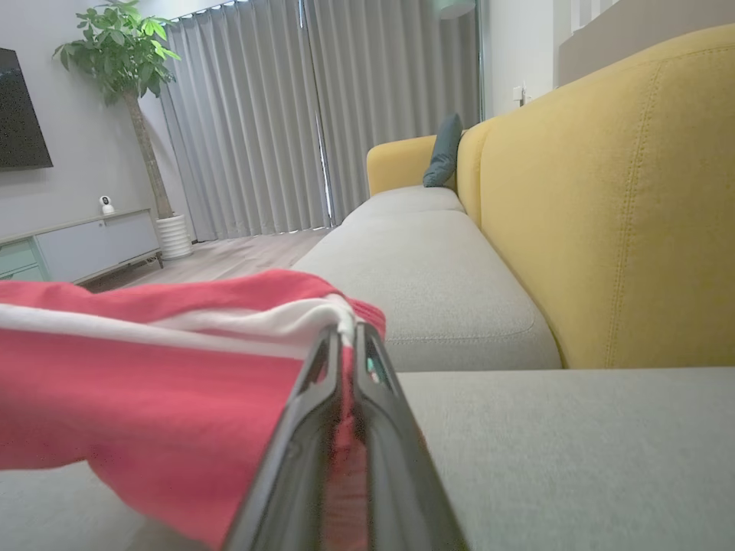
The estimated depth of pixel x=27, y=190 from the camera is 225.8 centimeters.
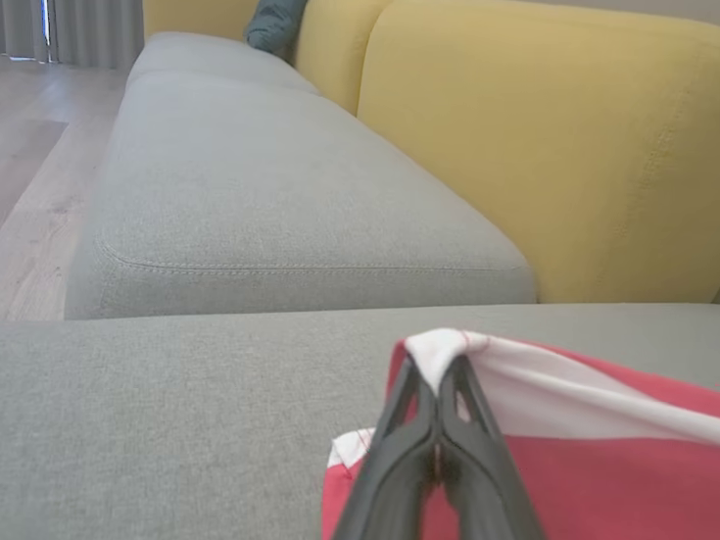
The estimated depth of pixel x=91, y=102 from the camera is 245.0 centimeters.
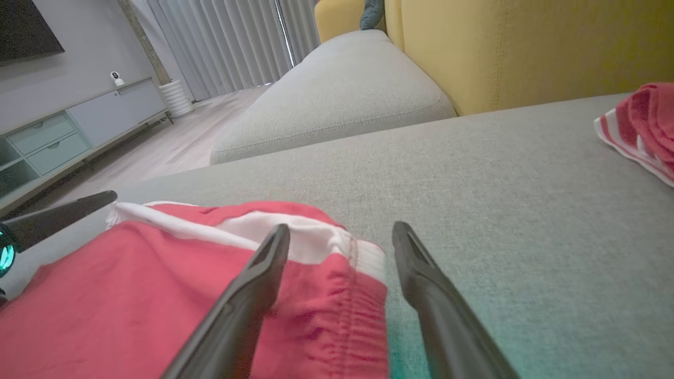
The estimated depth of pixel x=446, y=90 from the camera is 58.7 centimeters.
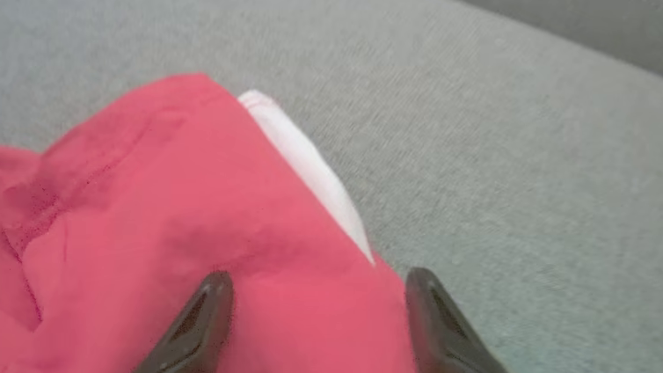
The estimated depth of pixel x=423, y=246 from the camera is 15.9 centimeters.
